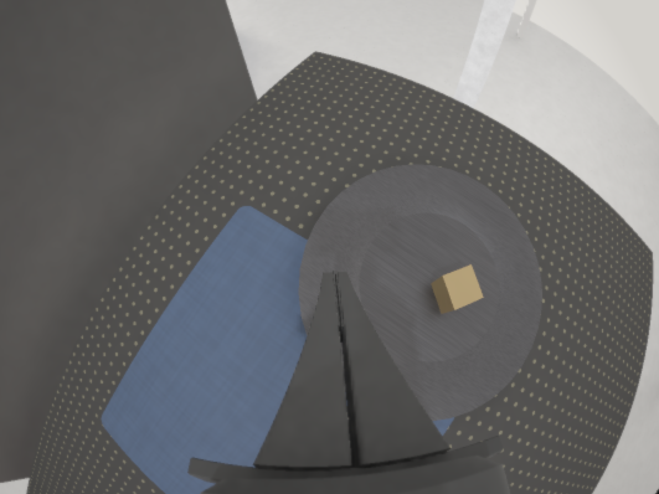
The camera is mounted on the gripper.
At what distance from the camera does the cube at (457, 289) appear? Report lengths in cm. The image puts the cube at (457, 289) at a depth of 20.3 centimeters.
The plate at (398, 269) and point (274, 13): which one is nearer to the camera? Checking the plate at (398, 269) against point (274, 13), the one with less depth is the plate at (398, 269).
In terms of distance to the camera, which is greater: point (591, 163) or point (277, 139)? As for point (591, 163) and point (277, 139), the farther away is point (591, 163).
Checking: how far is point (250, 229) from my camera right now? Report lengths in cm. The distance from the camera to point (250, 229) is 26.4 centimeters.
